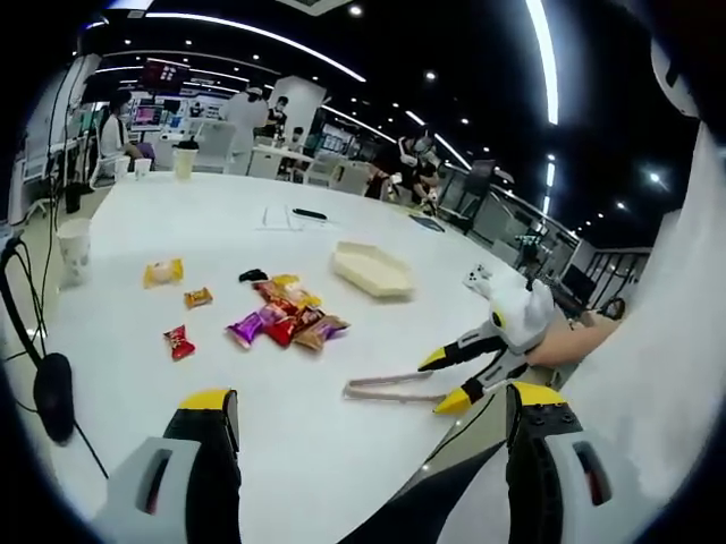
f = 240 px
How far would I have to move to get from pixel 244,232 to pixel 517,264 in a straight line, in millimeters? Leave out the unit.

5456

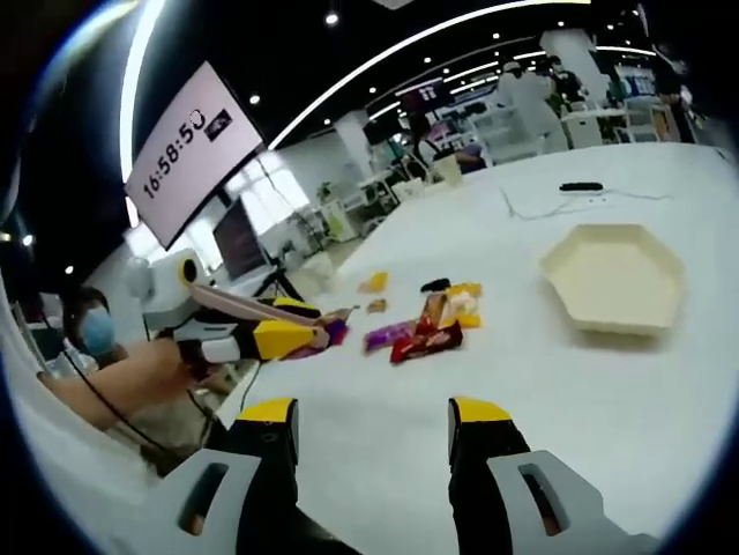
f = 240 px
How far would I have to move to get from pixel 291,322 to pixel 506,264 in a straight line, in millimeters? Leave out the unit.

320

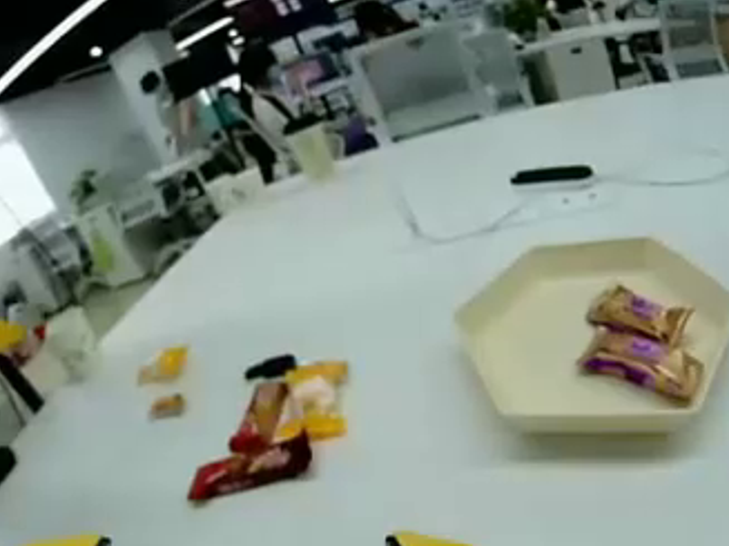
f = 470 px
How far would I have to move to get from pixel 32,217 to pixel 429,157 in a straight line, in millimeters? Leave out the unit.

4588

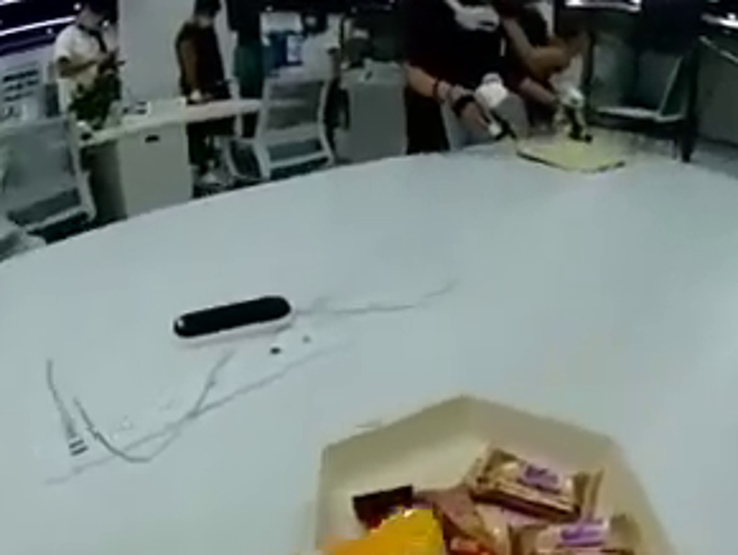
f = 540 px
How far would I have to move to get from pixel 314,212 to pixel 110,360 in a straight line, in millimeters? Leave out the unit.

478

